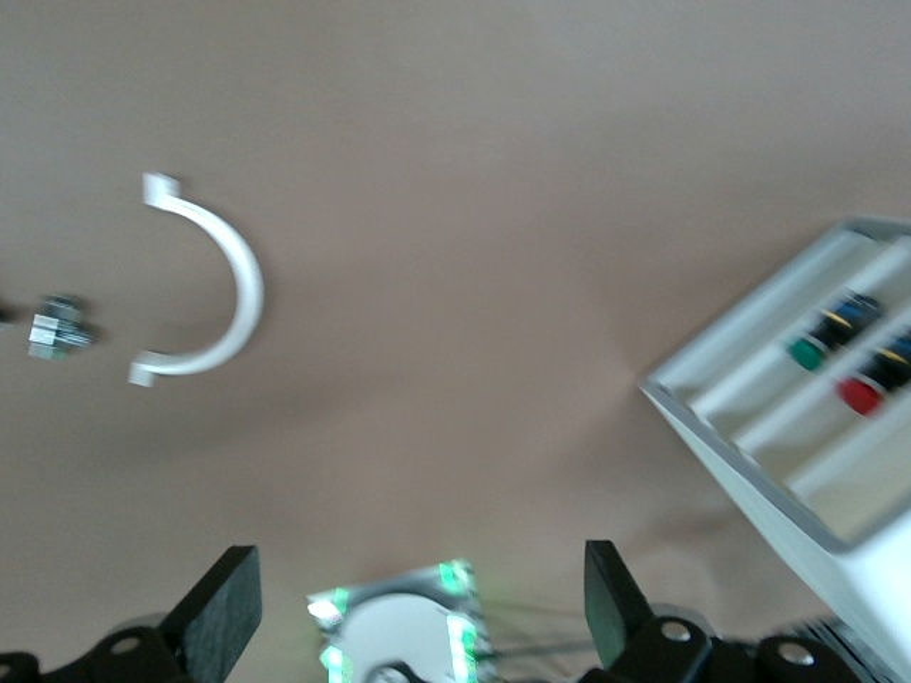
Input: If crop_x is updated from the red cap at [856, 392]'s center x to the white curved clip at [160, 188]'s center x, does the crop move toward the left or right?
Output: Left
Input: If someone meant to list the white curved clip at [160, 188] and the red cap at [856, 392] from left to right but mistakenly went right to left, which would they name first, the white curved clip at [160, 188] or the red cap at [856, 392]?
Output: The red cap
Input: If this image were a map with north pointing up, which of the red cap at [856, 392] or the white curved clip at [160, 188] would lie further north?
Output: The white curved clip
